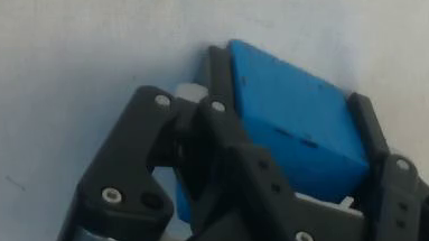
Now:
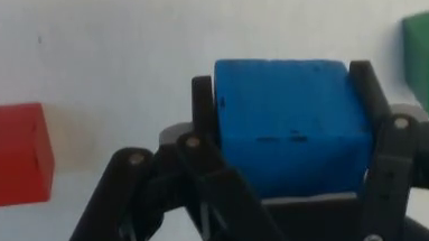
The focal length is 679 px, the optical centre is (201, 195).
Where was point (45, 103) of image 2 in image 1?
out of view
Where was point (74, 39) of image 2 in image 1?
out of view
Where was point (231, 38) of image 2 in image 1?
out of view
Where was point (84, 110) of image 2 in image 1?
out of view
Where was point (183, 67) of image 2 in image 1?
out of view
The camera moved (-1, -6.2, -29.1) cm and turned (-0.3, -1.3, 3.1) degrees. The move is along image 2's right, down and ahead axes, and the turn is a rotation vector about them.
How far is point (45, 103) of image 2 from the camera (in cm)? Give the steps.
In image 1: out of view, so can't triangulate
Depth ≈ 47.0 cm
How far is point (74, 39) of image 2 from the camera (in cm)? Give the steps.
In image 1: out of view, so can't triangulate
Depth ≈ 44.2 cm
